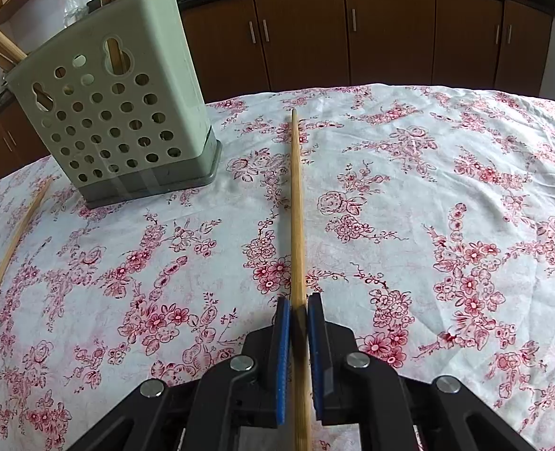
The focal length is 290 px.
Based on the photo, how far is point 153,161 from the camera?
19.3 cm

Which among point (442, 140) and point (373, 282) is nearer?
point (373, 282)

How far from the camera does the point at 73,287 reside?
0.163 meters

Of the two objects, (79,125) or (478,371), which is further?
(79,125)

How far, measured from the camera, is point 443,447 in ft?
0.149

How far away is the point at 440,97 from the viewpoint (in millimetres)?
256

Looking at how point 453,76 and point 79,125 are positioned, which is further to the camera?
point 453,76

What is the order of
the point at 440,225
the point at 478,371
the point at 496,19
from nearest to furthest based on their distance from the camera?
the point at 478,371, the point at 440,225, the point at 496,19

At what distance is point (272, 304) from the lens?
0.135 metres

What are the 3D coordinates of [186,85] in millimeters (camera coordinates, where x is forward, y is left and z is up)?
(168, 60, 90)

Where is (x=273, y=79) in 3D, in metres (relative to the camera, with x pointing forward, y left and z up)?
(1.238, 0.029, 0.675)

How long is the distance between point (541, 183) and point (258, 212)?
215 millimetres

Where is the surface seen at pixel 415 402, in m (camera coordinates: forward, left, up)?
(0.063, -0.037, -0.049)

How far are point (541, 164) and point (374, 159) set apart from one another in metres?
0.155

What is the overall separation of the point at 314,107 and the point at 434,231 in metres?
0.168

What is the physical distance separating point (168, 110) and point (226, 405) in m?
0.163

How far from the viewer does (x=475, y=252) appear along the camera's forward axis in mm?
131

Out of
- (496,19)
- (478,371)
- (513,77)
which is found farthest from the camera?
(513,77)

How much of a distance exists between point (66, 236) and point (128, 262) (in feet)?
0.304

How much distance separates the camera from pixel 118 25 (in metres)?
0.114

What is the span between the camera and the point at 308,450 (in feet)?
0.283

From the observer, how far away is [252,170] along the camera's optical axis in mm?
208

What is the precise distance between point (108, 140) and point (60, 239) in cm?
10.2
